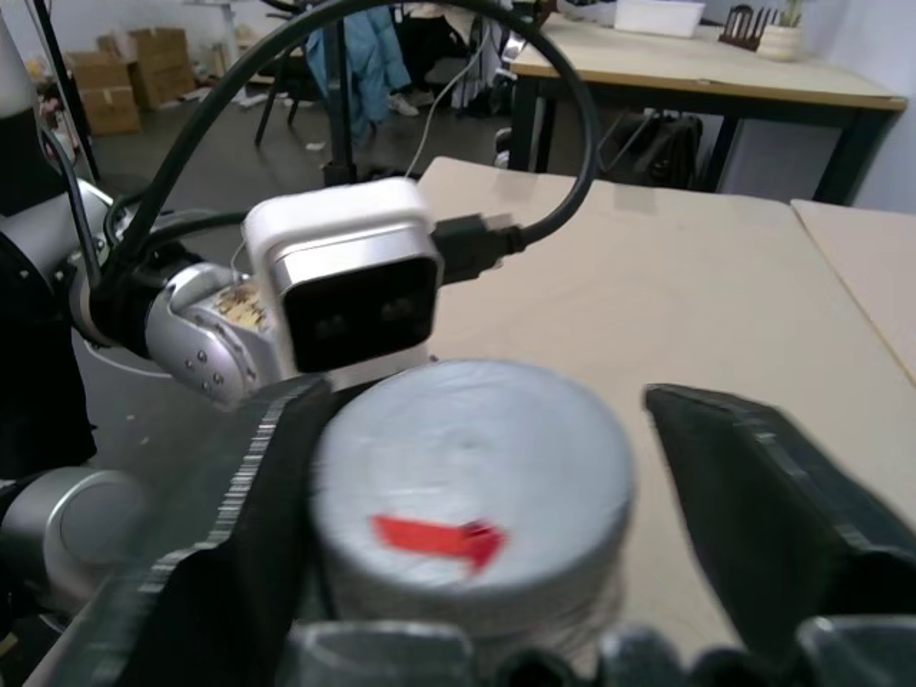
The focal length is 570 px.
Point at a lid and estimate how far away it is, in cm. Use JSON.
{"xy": [473, 493], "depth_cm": 7.8}
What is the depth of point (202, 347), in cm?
23.6
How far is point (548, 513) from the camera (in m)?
0.07
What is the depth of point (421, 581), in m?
0.07
